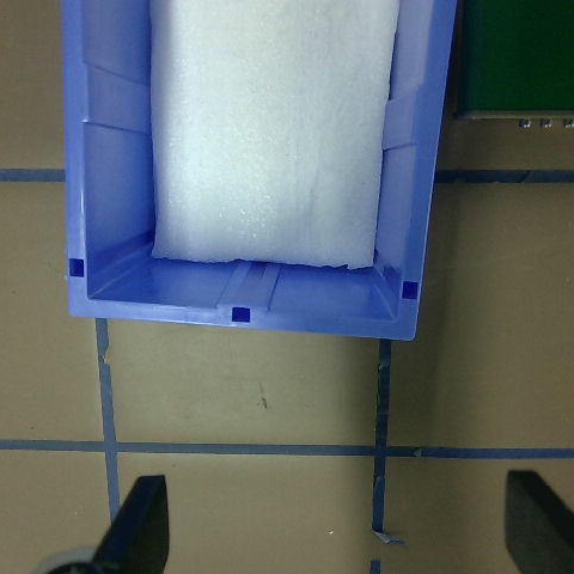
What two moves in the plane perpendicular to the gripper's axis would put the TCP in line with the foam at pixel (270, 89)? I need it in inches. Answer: left 1.1 in, then up 6.6 in
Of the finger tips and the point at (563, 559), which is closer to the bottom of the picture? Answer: the point at (563, 559)
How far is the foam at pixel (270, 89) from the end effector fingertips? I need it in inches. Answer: 11.6 in
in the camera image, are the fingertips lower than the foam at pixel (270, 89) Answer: yes
